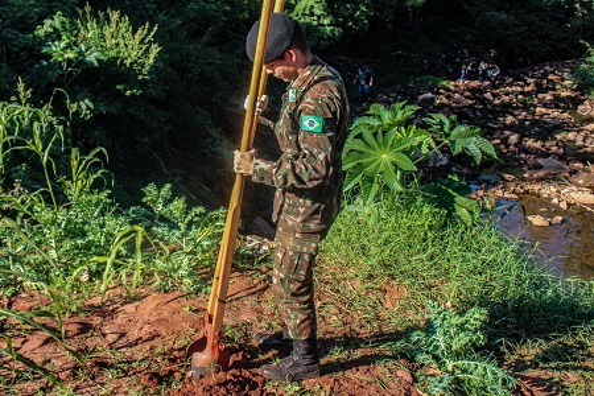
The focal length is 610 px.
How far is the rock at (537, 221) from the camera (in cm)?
722.3
